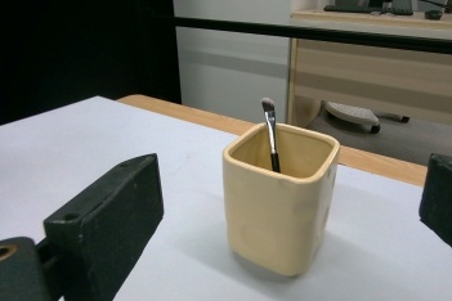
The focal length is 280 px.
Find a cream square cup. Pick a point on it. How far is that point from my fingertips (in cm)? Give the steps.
Where the fingertips would meet: at (288, 162), depth ≈ 11.2 cm
Cream square cup: at (277, 202), depth ≈ 19.9 cm
Forward = object depth - fingertip depth = 19.9 - 11.2 = 8.7 cm
Right of the fingertips ≈ -0.1 cm
Down from the fingertips ≈ 3.3 cm
Distance = sqrt(forward^2 + right^2 + down^2) = sqrt(8.7^2 + (-0.1)^2 + 3.3^2) = 9.3 cm
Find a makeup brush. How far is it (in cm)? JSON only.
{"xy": [267, 103], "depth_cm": 26.4}
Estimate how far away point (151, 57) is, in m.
1.476
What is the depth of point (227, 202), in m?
0.230
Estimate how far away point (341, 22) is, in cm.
119.5
